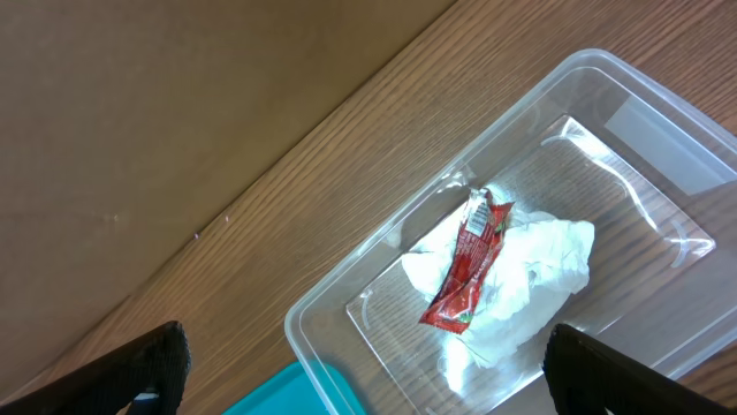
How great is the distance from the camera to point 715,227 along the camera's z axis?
0.289 meters

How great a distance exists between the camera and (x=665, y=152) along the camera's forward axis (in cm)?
26.7

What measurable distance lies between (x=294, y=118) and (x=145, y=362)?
343 millimetres

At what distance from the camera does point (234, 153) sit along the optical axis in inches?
15.31

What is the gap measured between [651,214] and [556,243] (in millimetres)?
83

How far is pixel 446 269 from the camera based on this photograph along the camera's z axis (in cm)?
34.6

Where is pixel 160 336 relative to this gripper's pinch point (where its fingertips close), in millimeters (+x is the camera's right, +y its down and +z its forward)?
(-46, -5, -11)

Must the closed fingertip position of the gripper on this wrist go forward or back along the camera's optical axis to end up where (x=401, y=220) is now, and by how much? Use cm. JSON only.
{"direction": "forward", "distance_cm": 19.0}

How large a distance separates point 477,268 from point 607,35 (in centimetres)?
24.4

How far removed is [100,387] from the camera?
0.215ft

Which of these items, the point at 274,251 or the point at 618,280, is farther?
the point at 274,251

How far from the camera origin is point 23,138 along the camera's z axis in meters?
0.245

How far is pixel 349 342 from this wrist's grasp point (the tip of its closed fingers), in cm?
31.0

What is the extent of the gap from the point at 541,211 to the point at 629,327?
11.6 cm

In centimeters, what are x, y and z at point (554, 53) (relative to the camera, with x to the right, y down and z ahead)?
(18.0, -14.5, 35.3)

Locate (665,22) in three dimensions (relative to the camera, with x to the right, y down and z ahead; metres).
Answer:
(0.262, -0.160, 0.323)

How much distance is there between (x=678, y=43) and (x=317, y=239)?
1.251 feet

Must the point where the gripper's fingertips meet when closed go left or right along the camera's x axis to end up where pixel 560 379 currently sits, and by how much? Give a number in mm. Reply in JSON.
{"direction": "right", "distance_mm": 47}

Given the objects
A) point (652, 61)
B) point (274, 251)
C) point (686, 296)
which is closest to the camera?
point (686, 296)

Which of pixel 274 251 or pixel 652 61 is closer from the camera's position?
pixel 652 61

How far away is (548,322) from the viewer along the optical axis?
325 millimetres

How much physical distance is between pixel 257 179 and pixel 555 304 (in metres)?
0.343

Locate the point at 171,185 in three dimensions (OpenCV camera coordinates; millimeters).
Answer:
(-194, -21, 372)

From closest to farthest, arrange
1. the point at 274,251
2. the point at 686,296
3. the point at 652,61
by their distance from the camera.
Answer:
the point at 686,296 → the point at 652,61 → the point at 274,251

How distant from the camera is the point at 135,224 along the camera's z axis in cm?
38.8

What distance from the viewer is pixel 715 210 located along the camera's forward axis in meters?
0.283

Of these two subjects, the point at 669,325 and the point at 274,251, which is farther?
the point at 274,251
